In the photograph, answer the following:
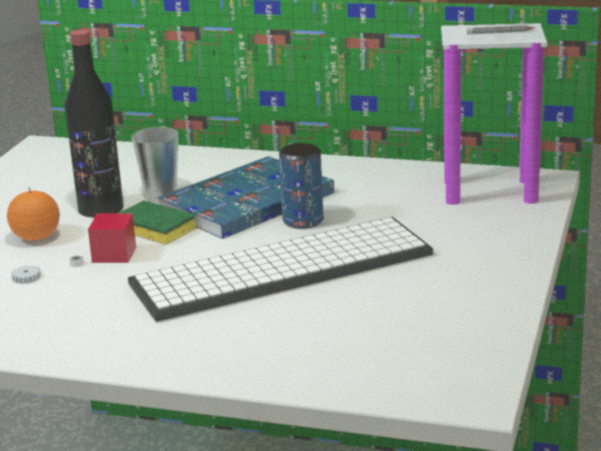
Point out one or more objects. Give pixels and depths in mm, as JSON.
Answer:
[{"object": "cup", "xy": [157, 161], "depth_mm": 2120}, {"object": "can", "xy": [301, 185], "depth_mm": 2004}]

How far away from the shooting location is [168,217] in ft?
6.70

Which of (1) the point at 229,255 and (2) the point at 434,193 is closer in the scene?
(1) the point at 229,255

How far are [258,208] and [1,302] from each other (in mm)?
437

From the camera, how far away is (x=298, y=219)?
2.03 metres

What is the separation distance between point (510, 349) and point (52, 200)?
2.544 ft

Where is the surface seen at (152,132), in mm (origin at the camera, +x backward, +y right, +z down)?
(-2173, -248, -155)

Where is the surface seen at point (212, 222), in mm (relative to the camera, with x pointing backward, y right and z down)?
(-2026, -137, -5)

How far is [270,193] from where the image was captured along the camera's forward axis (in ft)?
6.94

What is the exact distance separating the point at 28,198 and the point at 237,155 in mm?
459

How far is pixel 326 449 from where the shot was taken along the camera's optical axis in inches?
106.83

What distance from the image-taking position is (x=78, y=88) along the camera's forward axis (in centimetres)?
203.8

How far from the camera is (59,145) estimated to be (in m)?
2.43

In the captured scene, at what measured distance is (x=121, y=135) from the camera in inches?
101.16

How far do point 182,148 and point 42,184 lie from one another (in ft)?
0.90

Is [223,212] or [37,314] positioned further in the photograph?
[223,212]

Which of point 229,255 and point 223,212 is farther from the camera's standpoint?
point 223,212

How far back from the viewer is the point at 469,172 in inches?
87.30
